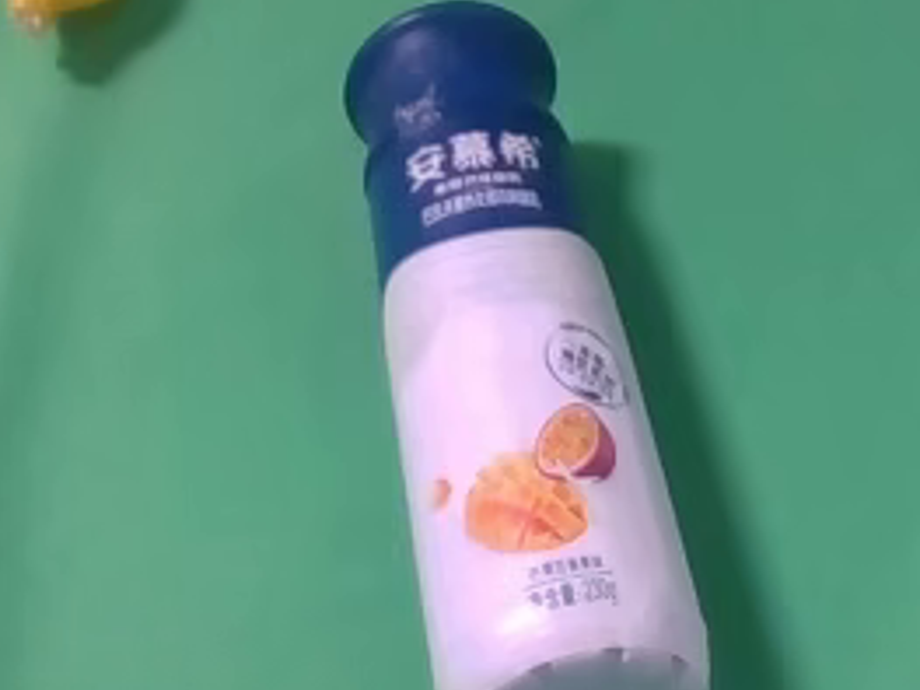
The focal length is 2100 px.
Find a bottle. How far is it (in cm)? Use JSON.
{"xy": [554, 586], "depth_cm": 37.8}
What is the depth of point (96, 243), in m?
0.506
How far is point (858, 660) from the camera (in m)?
0.418
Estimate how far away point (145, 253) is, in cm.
50.2
